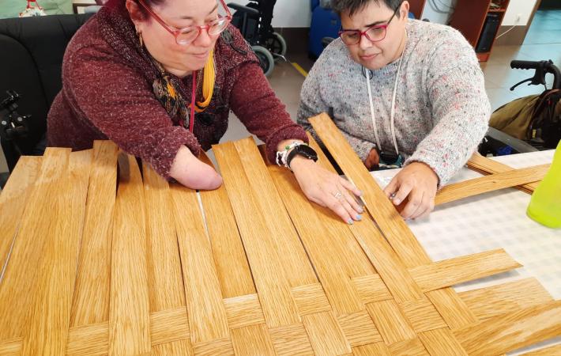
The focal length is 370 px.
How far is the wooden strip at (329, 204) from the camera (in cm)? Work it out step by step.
Edge pixels: (296, 161), (366, 270)
Actual size ~ 30.5 cm
Apparent size = sqrt((366 - 296)**2 + (270 - 161)**2) = 130 px
Distance from the camera = focal length * actual size / apparent size = 370 * 30.5 / 130 = 86.8 cm
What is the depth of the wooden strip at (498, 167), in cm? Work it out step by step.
Edge pixels: (469, 159), (534, 186)
Actual size ~ 21.2 cm
Apparent size = sqrt((534 - 469)**2 + (186 - 159)**2) = 70 px
Distance from the camera = focal length * actual size / apparent size = 370 * 21.2 / 70 = 112.1 cm
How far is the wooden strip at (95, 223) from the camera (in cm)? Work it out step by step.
Edge pixels: (102, 141), (89, 325)
Actual size ~ 38.6 cm
Apparent size = sqrt((102 - 89)**2 + (325 - 141)**2) = 184 px
Distance from the camera = focal length * actual size / apparent size = 370 * 38.6 / 184 = 77.6 cm
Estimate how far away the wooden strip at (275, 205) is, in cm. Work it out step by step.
Edge pixels: (238, 140), (304, 284)
Actual size ~ 37.2 cm
Apparent size = sqrt((304 - 238)**2 + (284 - 140)**2) = 158 px
Distance from the camera = focal length * actual size / apparent size = 370 * 37.2 / 158 = 87.1 cm
